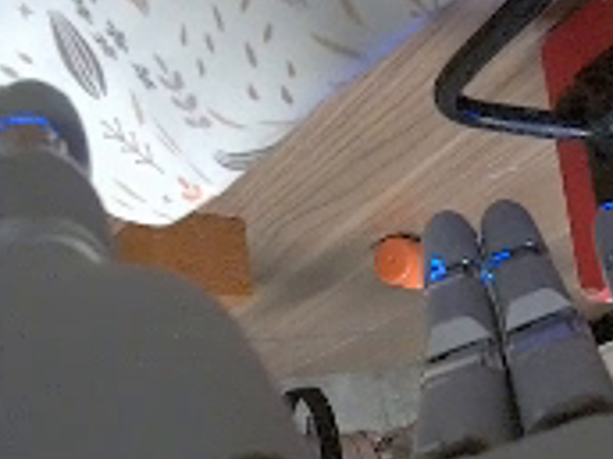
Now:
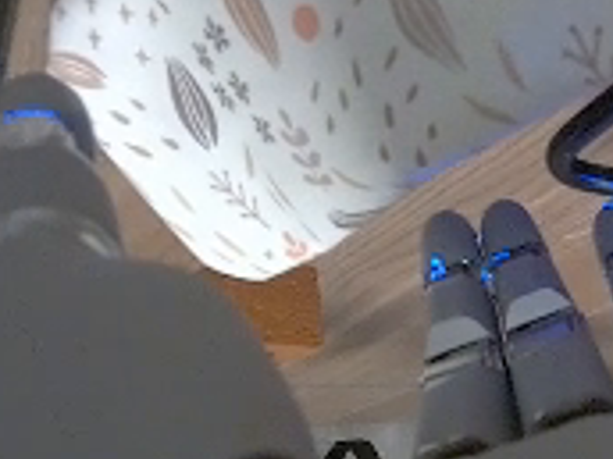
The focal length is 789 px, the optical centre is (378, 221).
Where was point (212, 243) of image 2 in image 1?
[113, 191]
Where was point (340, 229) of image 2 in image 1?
[229, 170]
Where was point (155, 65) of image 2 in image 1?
[37, 19]
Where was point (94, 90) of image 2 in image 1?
out of view
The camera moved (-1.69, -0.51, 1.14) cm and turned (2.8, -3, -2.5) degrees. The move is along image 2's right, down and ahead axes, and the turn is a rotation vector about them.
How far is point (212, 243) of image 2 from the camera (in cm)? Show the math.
In image 1: (113, 191)
Lens distortion: small
Without the rotation = (113, 191) rotated by (-2.8, 3, 2.5) degrees = (159, 219)
Disparity in x = 159 - 212 = -53 px
Pixels from centre = 159 - 378 = -219 px
Depth = (focal length · move right - pixels from centre · move ahead) / disparity = (789 · (-1.69) - (-219) · 1.14) / (-53) = (-1333.41 - (-249.66)) / (-53) = -1083.75 / (-53) = 20.4 cm
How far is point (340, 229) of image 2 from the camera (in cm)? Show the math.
In image 1: (229, 170)
Lens distortion: small
Without the rotation = (229, 170) rotated by (-2.8, 3, 2.5) degrees = (273, 203)
Disparity in x = 273 - 340 = -67 px
Pixels from centre = 273 - 378 = -105 px
Depth = (focal length · move right - pixels from centre · move ahead) / disparity = (789 · (-1.69) - (-105) · 1.14) / (-67) = (-1333.41 - (-119.7)) / (-67) = -1213.71 / (-67) = 18.1 cm
